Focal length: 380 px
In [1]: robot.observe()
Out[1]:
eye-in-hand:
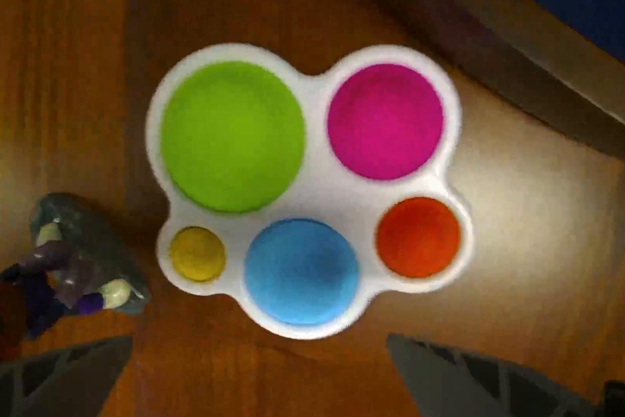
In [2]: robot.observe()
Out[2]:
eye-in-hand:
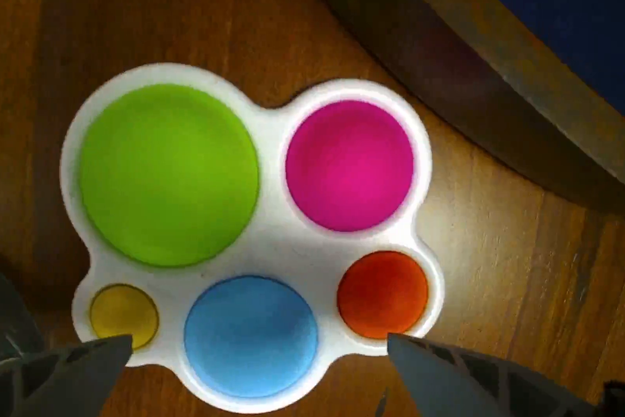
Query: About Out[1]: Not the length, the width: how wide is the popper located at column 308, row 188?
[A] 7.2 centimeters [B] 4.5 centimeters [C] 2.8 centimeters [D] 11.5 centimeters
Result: [D]
